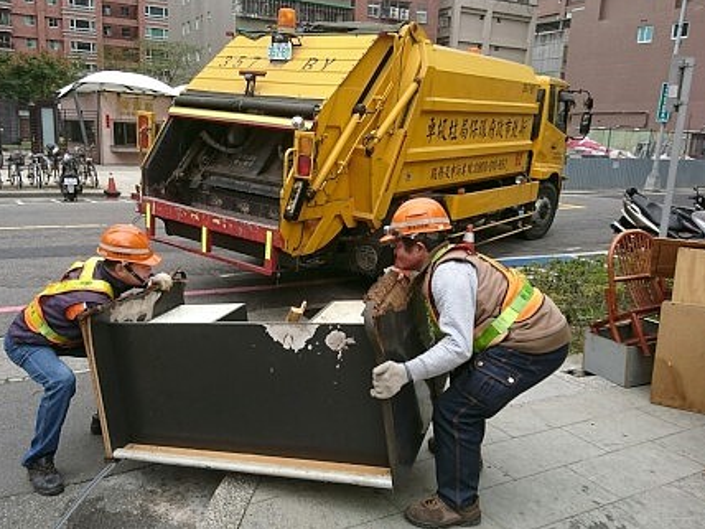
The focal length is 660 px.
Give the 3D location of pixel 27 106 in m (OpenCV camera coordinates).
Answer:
(-10.05, -4.89, 19.62)

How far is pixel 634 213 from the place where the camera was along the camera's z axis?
10056 millimetres

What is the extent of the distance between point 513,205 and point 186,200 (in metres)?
4.79

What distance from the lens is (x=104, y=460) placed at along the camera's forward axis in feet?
11.5

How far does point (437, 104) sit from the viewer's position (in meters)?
7.16

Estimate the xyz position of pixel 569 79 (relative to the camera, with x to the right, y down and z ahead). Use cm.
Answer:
(1777, -1522, 5580)

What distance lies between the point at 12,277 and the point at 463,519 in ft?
20.3

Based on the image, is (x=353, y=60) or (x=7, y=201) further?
(x=7, y=201)

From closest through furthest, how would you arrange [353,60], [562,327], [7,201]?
1. [562,327]
2. [353,60]
3. [7,201]

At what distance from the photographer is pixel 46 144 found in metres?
19.3

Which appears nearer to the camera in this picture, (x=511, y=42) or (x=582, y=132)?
(x=582, y=132)

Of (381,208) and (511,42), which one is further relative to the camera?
(511,42)

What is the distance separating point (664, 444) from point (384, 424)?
1.87 meters

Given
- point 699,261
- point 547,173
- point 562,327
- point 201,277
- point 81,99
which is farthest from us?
point 81,99

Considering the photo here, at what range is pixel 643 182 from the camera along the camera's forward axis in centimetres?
2499

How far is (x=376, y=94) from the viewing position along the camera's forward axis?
21.1 feet

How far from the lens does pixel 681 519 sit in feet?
10.1

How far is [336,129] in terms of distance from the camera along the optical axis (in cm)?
608

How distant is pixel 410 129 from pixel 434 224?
4.11 m

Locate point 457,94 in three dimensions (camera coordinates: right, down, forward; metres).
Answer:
(1.17, -1.92, 7.55)

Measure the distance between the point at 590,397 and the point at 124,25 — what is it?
7416 cm

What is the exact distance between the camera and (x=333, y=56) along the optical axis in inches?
252

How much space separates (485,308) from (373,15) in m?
55.0
